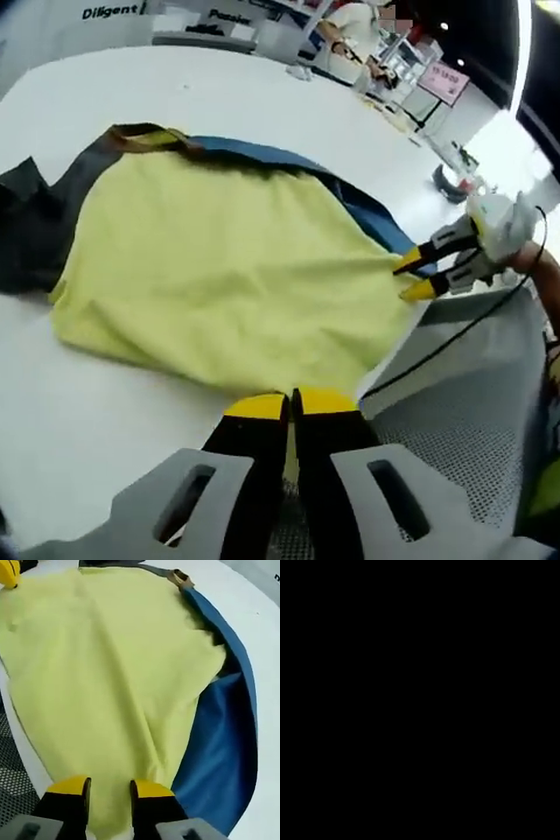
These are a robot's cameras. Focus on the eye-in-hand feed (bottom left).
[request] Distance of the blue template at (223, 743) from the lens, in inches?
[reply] Roughly 5.5 in
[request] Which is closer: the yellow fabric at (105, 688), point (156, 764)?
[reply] Point (156, 764)
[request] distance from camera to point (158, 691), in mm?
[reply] Roughly 153 mm
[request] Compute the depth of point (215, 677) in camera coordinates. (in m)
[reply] Roughly 0.161 m
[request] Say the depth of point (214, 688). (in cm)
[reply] Roughly 15.3 cm
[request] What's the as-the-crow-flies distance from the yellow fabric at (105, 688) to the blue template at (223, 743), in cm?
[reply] Roughly 12.3 cm
